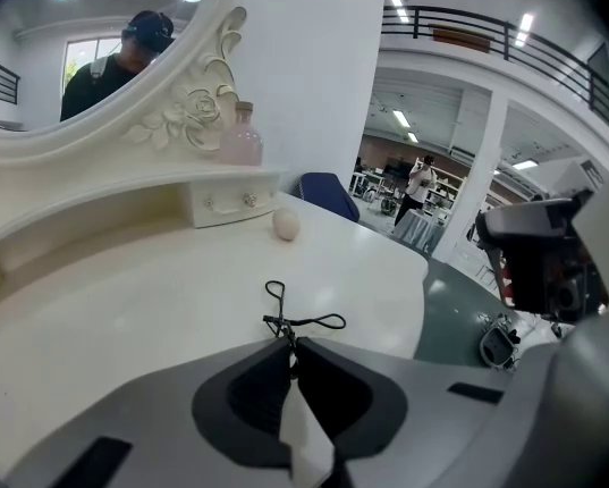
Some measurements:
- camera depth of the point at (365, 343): 5 inches
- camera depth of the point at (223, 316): 5 inches
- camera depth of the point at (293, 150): 19 inches
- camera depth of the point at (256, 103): 13 inches
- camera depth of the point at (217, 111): 10 inches
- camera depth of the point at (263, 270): 8 inches
